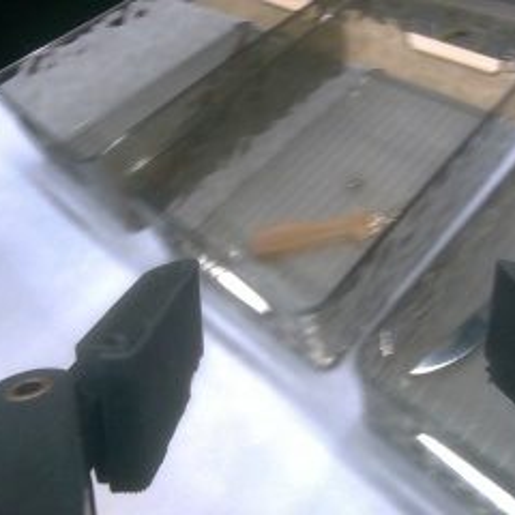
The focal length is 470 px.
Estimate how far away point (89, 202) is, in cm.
37.9
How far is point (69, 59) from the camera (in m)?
0.394
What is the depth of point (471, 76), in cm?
37.0
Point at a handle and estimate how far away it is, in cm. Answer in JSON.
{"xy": [288, 237], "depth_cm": 31.9}
